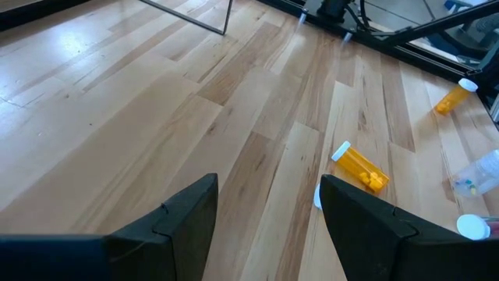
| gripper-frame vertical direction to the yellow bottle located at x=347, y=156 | down |
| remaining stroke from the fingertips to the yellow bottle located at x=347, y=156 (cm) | 16.4 |
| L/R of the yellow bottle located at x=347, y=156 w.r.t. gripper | right |
